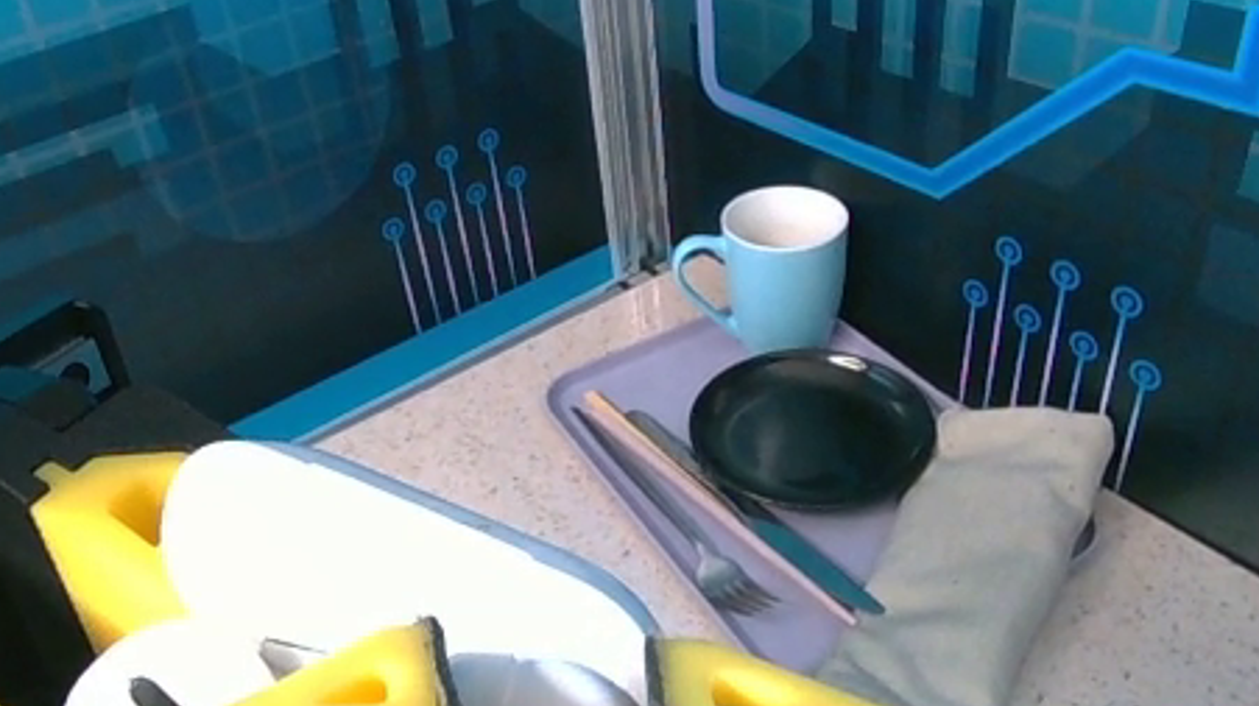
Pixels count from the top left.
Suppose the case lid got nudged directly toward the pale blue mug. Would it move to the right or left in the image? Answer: right
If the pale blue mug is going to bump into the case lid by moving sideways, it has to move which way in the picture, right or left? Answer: left
